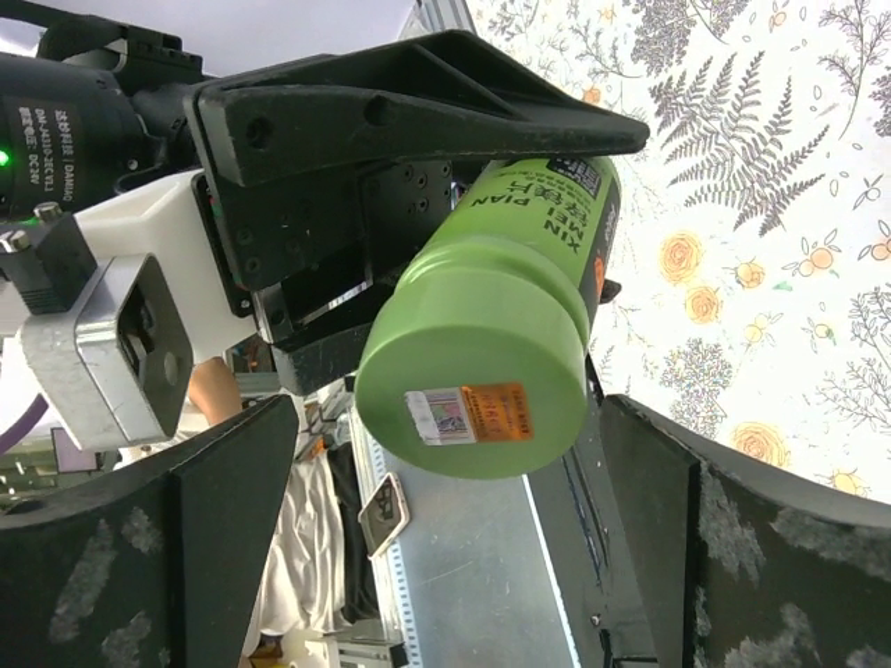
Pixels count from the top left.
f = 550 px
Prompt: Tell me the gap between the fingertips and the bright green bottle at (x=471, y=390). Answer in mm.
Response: approximately 40 mm

